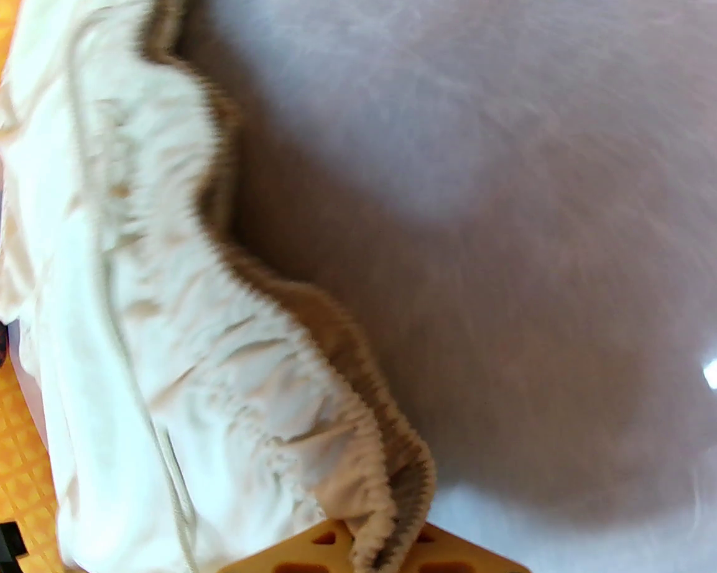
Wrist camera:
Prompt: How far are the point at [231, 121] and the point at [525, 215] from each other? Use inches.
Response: 3.2 in

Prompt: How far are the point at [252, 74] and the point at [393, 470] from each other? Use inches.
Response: 4.2 in

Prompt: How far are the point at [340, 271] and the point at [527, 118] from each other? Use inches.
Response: 2.1 in

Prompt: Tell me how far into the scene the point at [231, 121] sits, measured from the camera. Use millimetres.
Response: 105 mm

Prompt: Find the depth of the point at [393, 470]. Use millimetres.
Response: 84 mm

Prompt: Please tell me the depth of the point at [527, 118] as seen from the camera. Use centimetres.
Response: 6.8 cm

